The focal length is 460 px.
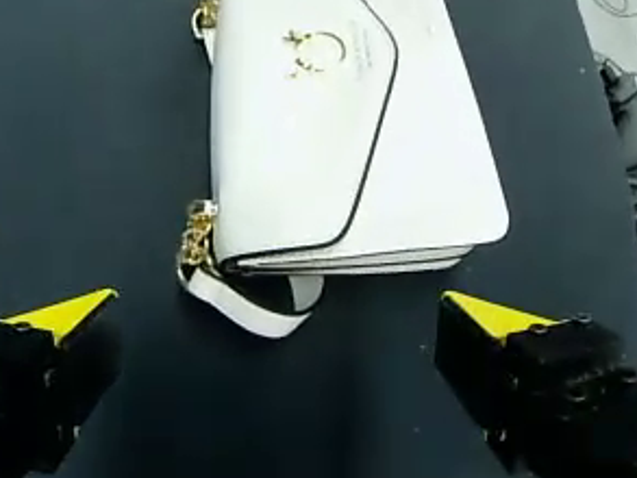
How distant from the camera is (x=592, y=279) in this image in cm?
27.6

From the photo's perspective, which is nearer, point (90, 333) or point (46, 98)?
point (90, 333)

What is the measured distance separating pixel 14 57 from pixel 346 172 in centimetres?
24.6

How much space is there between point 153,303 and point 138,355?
0.099 feet

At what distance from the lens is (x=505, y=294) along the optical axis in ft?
0.868

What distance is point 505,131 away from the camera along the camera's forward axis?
289mm

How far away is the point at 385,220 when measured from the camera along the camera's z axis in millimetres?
196

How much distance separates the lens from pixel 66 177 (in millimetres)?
241

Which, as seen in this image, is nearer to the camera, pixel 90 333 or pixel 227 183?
pixel 90 333

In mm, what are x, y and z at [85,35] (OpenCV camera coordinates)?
(-158, -132, 261)

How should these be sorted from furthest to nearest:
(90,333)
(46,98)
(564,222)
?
1. (564,222)
2. (46,98)
3. (90,333)

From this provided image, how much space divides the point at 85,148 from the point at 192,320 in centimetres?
12.0

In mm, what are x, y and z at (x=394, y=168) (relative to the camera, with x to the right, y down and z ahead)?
(34, -31, 203)

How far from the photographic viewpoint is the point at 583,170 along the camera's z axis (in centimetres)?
29.2

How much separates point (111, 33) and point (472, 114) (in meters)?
0.234

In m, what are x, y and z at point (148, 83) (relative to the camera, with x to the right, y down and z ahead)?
(-0.106, -0.094, 0.260)

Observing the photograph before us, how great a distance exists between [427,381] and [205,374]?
0.393ft

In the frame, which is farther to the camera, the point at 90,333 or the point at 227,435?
the point at 227,435

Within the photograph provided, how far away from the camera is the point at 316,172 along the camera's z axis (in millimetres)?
197

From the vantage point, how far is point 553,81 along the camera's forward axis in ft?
1.002

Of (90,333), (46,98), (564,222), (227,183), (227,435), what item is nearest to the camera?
(90,333)

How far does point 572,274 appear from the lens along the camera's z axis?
274 millimetres

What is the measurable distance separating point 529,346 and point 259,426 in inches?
7.28
